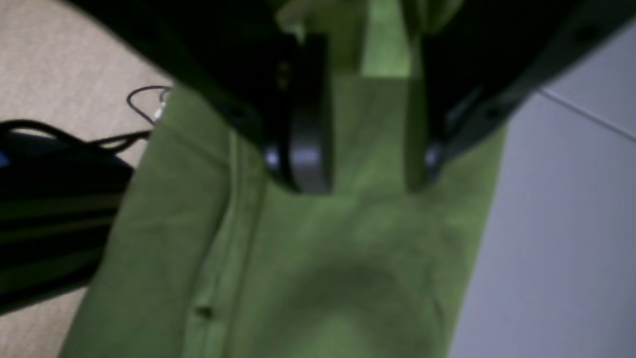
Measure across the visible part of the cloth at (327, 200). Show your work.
Real size ≈ 14.0 cm
Opposite edges: (153, 134), (474, 257)
Size in pixels = √((474 − 153)² + (257 − 134)²) = 344 px
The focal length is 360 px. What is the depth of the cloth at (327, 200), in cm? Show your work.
Depth = focal length × real size / size in pixels = 360 × 14.0 / 344 = 14.7 cm
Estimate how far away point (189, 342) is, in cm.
15.4
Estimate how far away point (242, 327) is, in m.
0.153
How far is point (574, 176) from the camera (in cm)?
15.7
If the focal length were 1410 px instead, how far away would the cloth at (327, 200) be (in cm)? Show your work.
Depth = focal length × real size / size in pixels = 1410 × 14.0 / 344 = 57.4 cm
